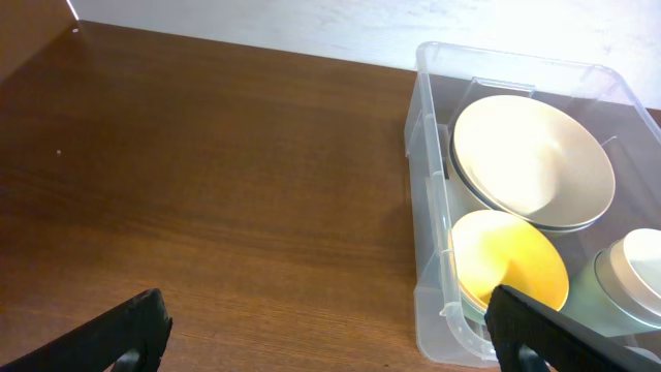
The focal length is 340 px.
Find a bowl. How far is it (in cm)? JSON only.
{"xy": [531, 161], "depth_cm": 47.9}
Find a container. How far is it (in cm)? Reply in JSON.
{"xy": [465, 73], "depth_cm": 47.7}
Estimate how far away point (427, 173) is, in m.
0.39
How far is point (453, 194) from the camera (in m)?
0.47
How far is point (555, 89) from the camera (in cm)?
48.4
